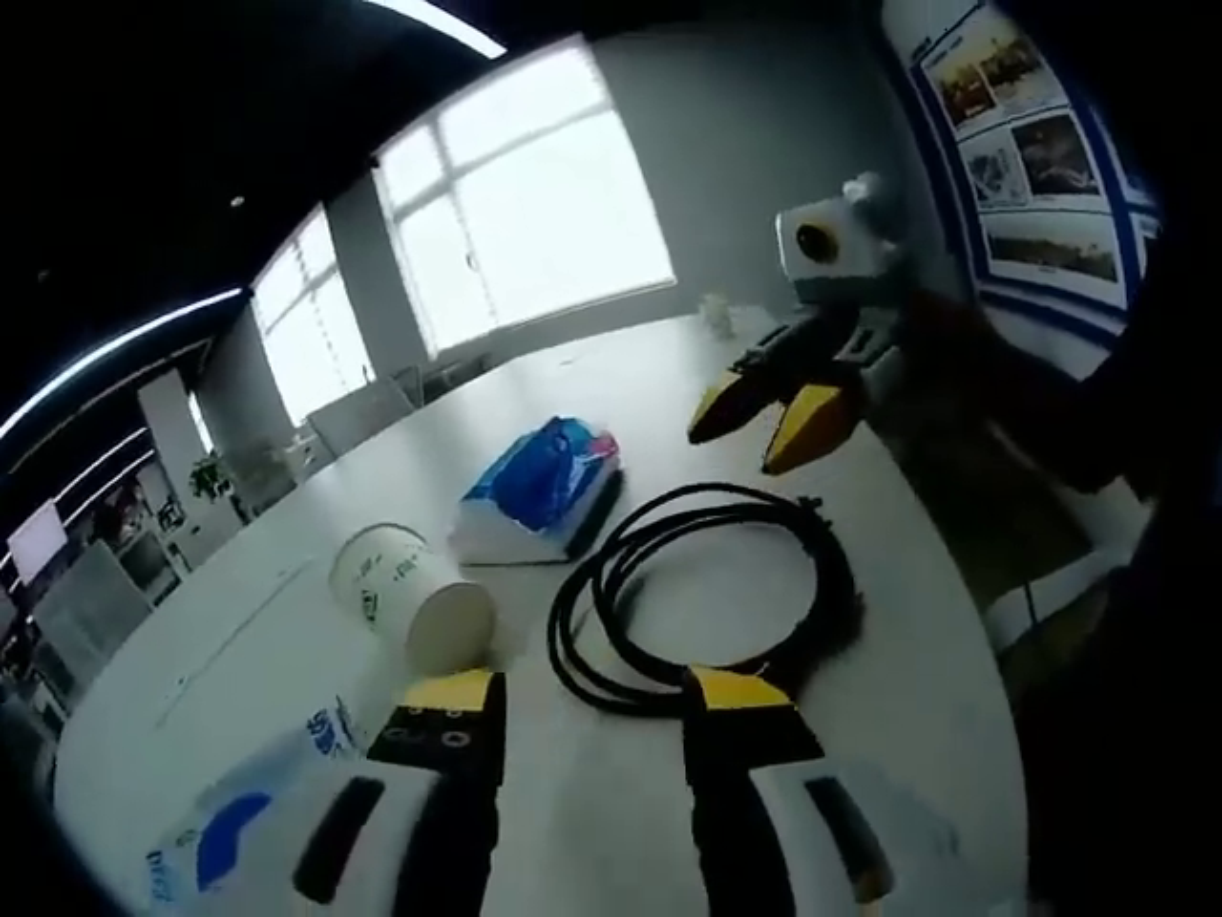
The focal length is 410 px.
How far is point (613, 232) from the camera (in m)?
1.972
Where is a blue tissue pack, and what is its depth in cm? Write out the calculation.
Location: (545, 470)
Edges: (497, 459), (585, 547)
Apparent size = √((585 - 497)² + (547 - 459)²) = 124 px
Physical size ≈ 8.5 cm
Depth = focal length · physical size / apparent size = 410 · 8.5 / 124 = 28.1 cm
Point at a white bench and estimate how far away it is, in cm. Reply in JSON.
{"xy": [917, 629], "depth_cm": 12.6}
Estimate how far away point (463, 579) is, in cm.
18.0
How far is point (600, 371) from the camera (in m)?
0.788
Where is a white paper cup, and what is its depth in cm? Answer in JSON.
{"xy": [407, 593], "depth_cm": 16.7}
